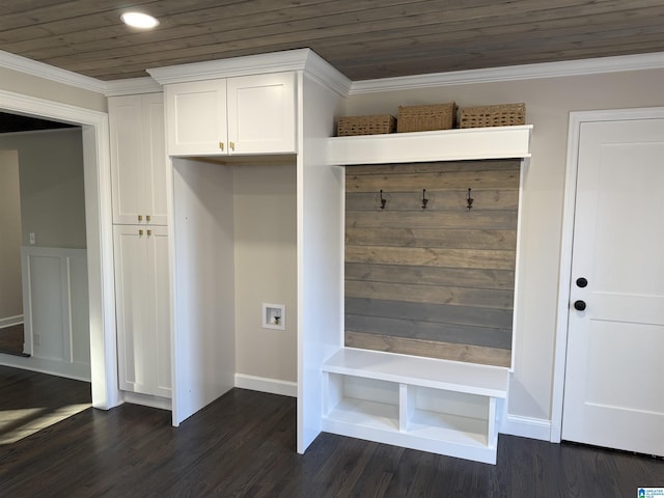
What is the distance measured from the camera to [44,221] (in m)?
4.16

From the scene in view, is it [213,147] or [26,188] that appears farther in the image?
[26,188]

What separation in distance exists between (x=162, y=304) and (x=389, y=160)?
1889mm

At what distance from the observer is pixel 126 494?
2.43 metres

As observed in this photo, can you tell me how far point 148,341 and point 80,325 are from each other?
106 cm

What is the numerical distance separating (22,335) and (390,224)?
14.4ft

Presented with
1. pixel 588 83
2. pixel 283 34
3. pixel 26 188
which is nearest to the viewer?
pixel 283 34

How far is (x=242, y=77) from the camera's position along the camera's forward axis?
2730 millimetres

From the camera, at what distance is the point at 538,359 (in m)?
2.96

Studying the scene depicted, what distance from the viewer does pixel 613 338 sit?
2822 millimetres

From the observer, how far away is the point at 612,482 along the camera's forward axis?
8.34ft

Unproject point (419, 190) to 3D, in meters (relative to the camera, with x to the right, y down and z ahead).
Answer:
(0.58, -0.39, 3.06)

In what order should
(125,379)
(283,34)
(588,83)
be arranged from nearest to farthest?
1. (283,34)
2. (588,83)
3. (125,379)

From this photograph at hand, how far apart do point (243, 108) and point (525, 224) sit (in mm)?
1877

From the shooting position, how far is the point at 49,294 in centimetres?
416

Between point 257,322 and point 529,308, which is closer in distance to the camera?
point 529,308

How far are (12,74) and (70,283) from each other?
1.90 m

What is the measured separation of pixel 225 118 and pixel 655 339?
9.45ft

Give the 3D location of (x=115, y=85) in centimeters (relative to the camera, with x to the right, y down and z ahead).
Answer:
(-152, -115, 325)

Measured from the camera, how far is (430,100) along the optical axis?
10.1ft

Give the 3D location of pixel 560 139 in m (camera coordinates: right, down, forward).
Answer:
(1.39, -0.67, 2.81)

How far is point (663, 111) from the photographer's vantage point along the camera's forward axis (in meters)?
2.62

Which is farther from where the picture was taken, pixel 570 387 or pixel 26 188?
pixel 26 188
